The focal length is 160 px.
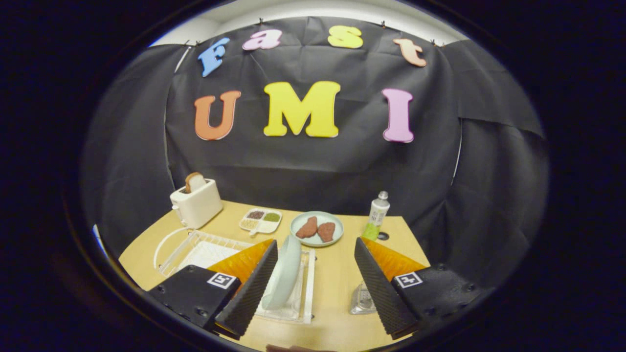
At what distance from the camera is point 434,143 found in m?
0.646

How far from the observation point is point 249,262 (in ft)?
0.304

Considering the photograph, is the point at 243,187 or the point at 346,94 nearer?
the point at 346,94

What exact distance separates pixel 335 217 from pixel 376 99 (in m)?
0.635

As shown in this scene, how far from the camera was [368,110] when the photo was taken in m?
0.624

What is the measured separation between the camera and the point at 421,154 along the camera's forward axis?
680mm

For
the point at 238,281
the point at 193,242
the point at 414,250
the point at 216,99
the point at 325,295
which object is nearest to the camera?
the point at 238,281

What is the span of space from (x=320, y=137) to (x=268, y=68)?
19.07 inches

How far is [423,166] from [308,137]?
2.041 feet

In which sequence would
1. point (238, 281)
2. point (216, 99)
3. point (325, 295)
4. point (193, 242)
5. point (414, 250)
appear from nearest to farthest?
point (238, 281) → point (325, 295) → point (193, 242) → point (414, 250) → point (216, 99)

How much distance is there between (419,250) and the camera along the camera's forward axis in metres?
0.438

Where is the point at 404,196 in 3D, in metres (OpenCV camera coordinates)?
(0.474, 0.101, 0.765)

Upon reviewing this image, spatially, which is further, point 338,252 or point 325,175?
point 325,175

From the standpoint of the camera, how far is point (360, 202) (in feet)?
2.609

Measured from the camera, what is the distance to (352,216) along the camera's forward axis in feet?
2.261

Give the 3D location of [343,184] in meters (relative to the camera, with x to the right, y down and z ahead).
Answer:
(0.128, 0.024, 0.763)

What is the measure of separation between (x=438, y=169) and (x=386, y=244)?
22.59 inches

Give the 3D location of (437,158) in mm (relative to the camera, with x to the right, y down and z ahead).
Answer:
(660, -139, 666)

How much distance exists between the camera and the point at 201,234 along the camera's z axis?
0.381m

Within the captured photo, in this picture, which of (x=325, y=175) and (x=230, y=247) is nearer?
(x=230, y=247)

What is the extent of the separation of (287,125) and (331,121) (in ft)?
0.643

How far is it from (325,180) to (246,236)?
45.8 cm

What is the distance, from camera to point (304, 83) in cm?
58.0
